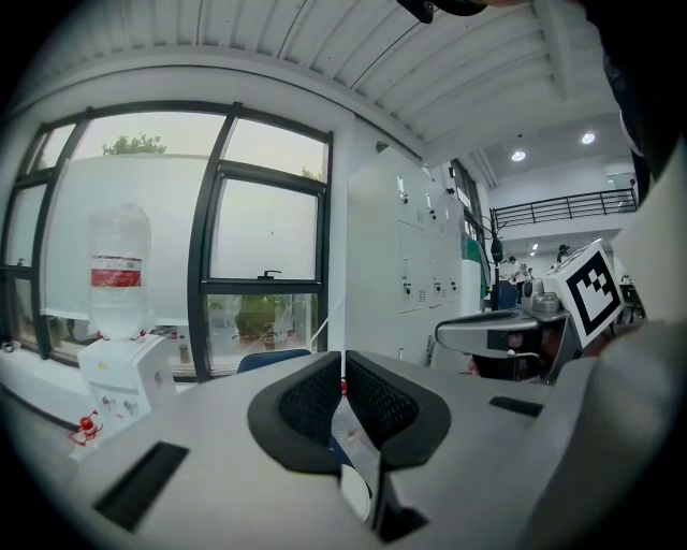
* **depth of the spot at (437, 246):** 102.7 cm
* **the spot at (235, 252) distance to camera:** 105.8 cm
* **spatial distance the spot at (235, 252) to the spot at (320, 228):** 71.9 cm
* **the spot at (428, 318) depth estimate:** 94.8 cm
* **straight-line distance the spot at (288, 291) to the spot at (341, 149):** 136.6 cm
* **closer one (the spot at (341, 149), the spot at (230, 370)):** the spot at (230, 370)
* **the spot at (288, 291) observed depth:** 123.5 cm
